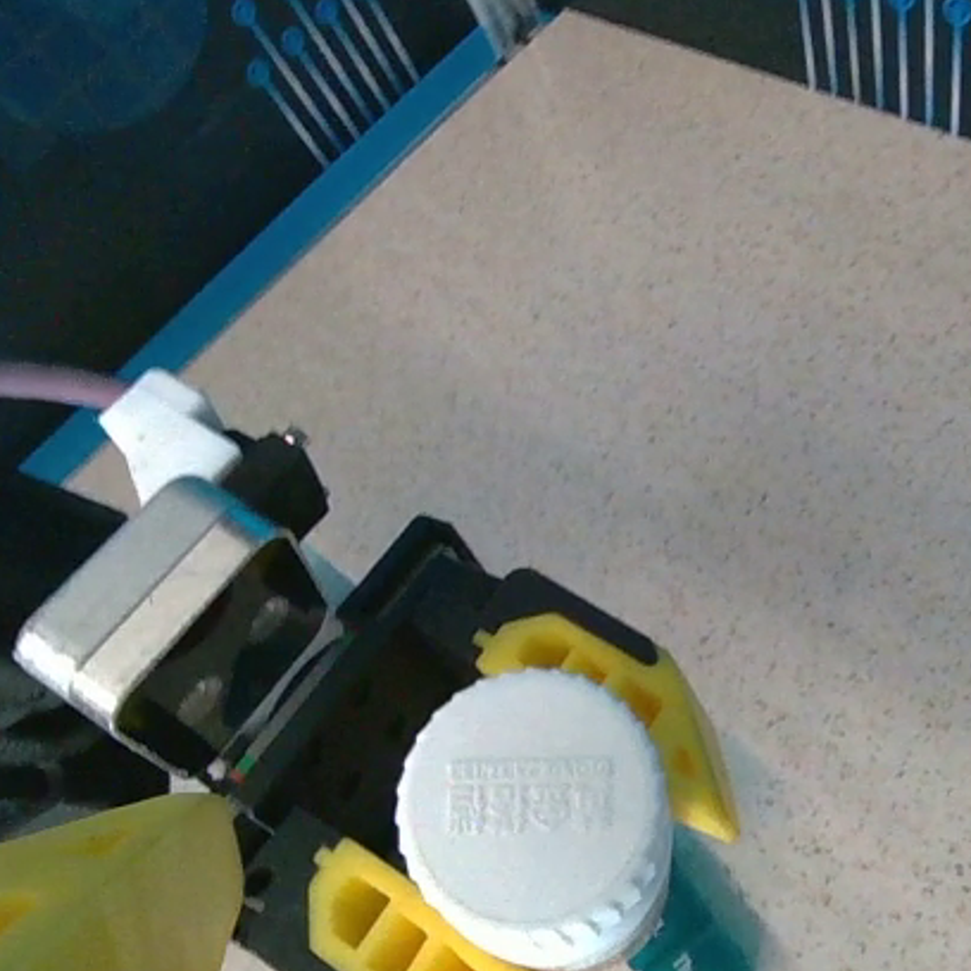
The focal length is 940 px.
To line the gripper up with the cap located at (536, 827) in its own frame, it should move 12 mm left and 31 mm down.
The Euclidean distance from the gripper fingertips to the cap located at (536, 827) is 46 mm.
